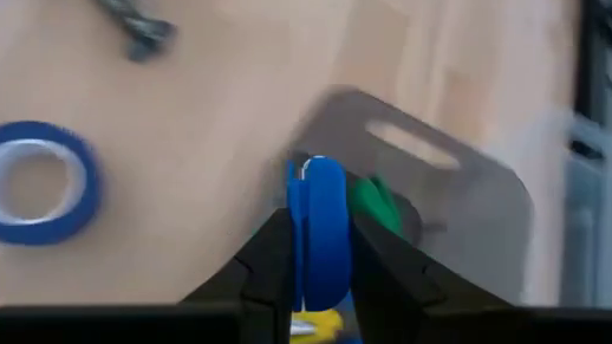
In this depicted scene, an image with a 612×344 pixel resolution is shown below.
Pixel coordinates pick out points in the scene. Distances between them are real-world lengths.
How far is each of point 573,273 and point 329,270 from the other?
0.323m

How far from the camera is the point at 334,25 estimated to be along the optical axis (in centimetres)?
29.4

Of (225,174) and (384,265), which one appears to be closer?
(384,265)

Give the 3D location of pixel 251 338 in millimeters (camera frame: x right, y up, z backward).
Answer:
(-6, -19, -45)

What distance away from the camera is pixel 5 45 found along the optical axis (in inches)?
8.07

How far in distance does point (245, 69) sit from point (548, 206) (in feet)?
0.920

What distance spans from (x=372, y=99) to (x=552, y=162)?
248 mm

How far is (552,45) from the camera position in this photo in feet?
1.269

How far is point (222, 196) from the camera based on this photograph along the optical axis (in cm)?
23.5

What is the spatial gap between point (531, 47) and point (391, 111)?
0.263 m

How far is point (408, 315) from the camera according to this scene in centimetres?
6.4

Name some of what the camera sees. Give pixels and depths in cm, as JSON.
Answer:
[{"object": "blue tape roll", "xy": [27, 180], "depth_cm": 19.7}]

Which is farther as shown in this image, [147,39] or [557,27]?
[557,27]

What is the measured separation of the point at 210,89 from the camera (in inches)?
9.71

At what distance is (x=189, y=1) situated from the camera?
9.96 inches

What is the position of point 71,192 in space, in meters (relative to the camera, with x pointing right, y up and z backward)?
(-0.129, -0.011, -0.204)

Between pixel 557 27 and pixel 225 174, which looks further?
pixel 557 27

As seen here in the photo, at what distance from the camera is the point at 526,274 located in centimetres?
20.4
